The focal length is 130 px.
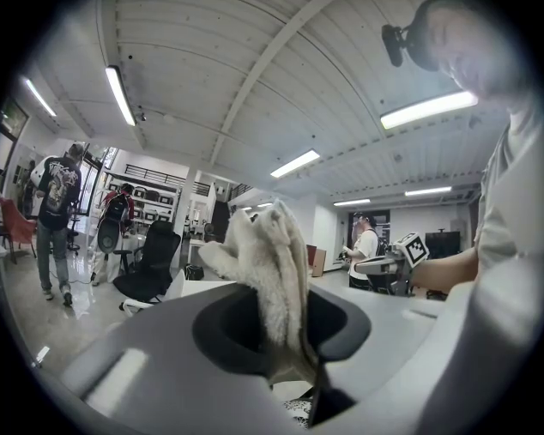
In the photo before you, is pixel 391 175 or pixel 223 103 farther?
pixel 391 175

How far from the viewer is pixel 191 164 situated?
3011mm

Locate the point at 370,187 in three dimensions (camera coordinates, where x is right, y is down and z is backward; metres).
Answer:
(2.939, -0.896, -3.251)

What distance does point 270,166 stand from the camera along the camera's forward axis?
10.367 ft

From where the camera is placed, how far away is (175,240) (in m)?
1.36

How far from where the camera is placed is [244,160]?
3021mm

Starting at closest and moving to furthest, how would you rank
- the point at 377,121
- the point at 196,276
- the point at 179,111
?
the point at 377,121
the point at 179,111
the point at 196,276

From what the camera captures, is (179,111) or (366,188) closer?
(179,111)

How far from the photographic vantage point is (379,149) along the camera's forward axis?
63.11 inches

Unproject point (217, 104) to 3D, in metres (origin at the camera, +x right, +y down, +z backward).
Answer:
(-0.812, -1.667, -1.452)

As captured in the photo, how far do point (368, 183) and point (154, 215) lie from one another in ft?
17.64

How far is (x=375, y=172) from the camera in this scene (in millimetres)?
2450

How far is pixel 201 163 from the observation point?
123.62 inches

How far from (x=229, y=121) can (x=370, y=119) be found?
205.4 cm

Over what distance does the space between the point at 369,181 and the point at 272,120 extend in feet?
9.72

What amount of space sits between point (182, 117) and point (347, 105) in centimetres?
262.2

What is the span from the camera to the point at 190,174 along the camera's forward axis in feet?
9.85

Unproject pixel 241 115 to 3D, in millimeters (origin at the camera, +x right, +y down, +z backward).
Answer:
(-482, -1591, -1672)

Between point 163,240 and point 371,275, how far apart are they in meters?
1.89

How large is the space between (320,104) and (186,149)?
3115 mm

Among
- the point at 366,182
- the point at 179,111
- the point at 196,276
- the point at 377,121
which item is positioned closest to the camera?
the point at 377,121

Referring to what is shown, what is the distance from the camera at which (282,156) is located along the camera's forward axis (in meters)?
2.68
